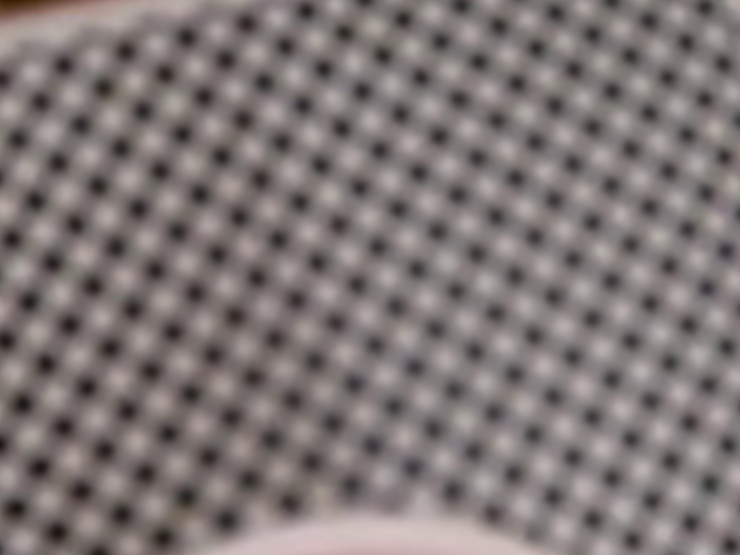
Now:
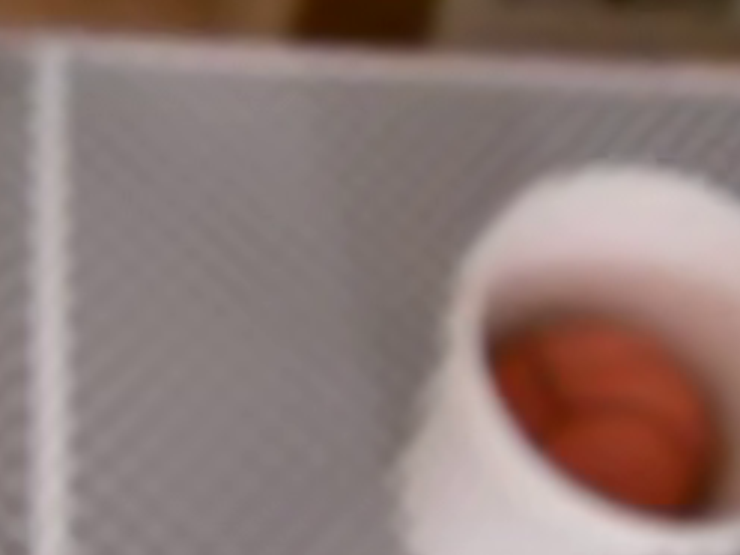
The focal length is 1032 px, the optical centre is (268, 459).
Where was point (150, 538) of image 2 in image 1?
out of view
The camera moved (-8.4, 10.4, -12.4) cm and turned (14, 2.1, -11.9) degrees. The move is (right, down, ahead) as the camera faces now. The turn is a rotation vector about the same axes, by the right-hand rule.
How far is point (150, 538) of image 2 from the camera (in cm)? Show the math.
In image 1: out of view, so can't triangulate
Estimated depth ≈ 28.2 cm
